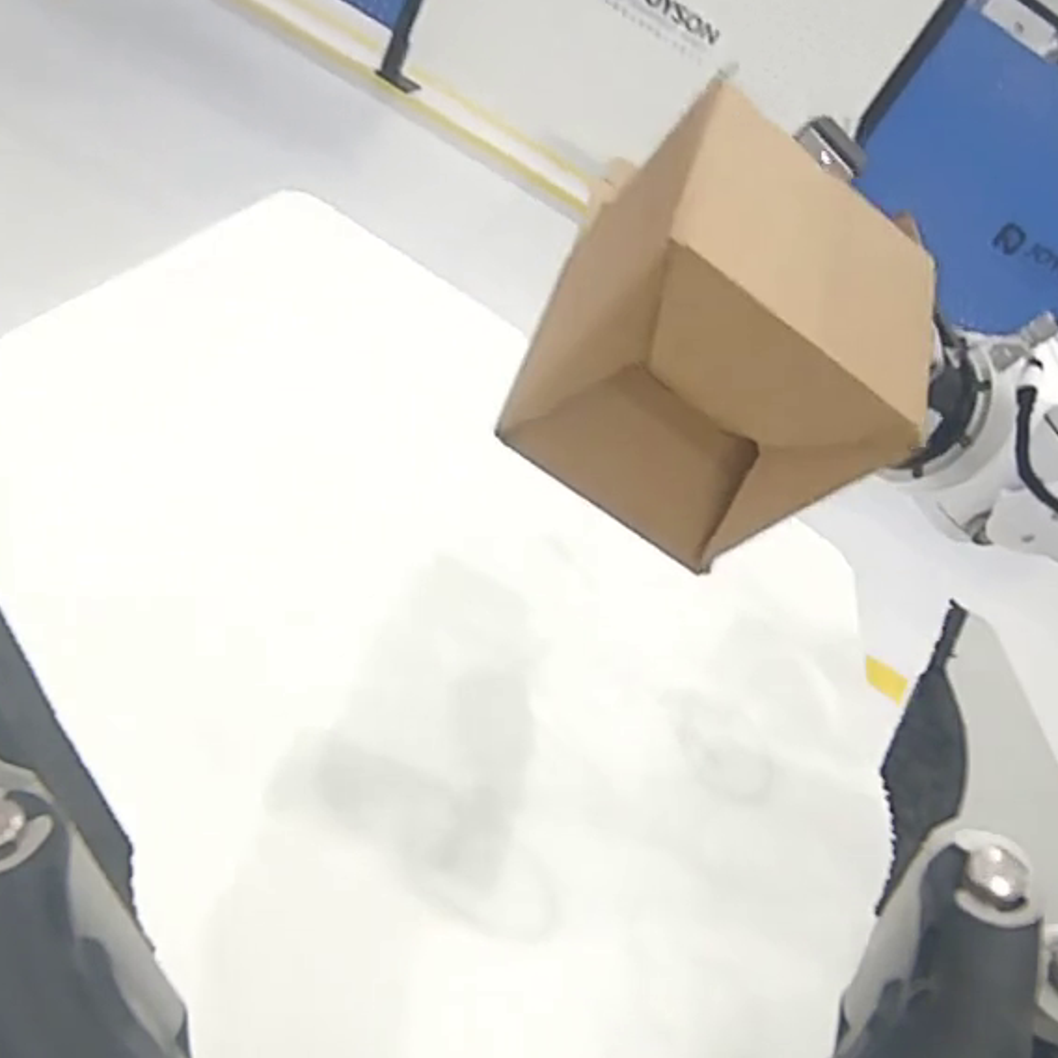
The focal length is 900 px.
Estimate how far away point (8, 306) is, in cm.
141.7
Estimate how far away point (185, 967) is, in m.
0.31
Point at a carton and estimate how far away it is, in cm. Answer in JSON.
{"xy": [731, 338], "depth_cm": 20.9}
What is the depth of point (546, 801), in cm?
44.5
